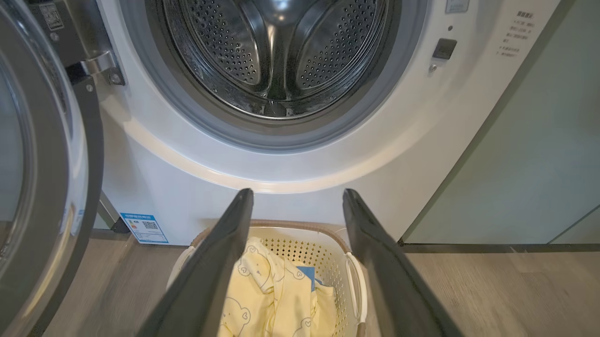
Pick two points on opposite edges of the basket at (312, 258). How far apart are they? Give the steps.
Physical size ≈ 21.5 cm
Edges: (281, 221), (365, 319)
Apparent size = √((365 - 281)² + (319 - 221)²) = 129 px
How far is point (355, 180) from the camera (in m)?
0.39
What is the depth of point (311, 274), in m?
0.44
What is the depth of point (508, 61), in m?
0.26
